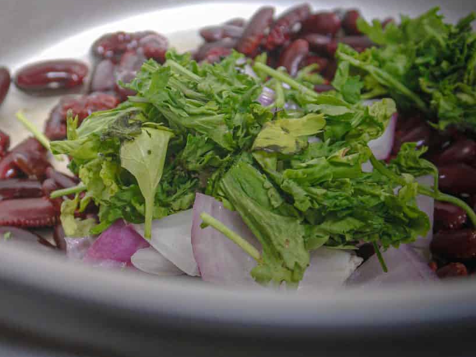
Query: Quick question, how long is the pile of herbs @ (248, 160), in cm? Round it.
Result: It's 9 cm long.
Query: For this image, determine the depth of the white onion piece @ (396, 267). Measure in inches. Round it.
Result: 13 in, roughly.
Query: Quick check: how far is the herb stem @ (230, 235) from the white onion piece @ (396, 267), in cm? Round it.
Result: 4 cm
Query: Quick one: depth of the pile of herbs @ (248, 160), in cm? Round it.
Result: Estimated at 33 cm.
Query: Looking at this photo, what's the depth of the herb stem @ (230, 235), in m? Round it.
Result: The camera is 0.32 m from the herb stem @ (230, 235).
